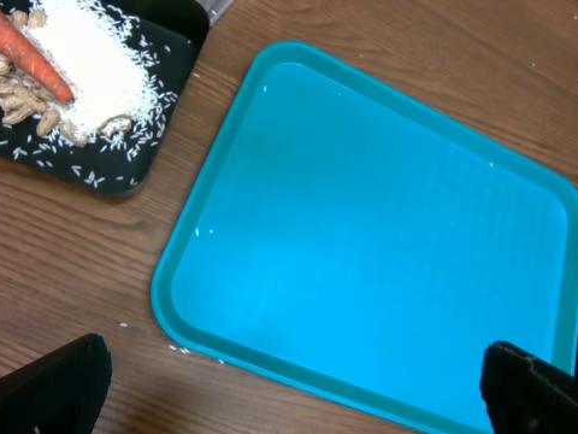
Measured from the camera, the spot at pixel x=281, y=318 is 33.6 cm away.
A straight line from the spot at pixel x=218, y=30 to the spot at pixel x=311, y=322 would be 29.2 cm long.
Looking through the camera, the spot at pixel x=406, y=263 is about 37.8 cm away.
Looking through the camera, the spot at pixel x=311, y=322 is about 34.2 cm away.
